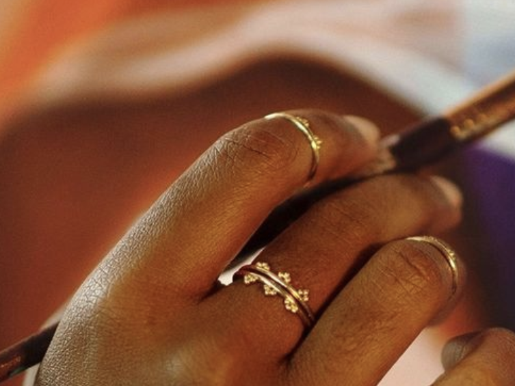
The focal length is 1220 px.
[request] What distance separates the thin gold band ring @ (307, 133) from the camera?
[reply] roughly 26.6 cm
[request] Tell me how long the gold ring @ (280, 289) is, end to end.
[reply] roughly 1.8 cm
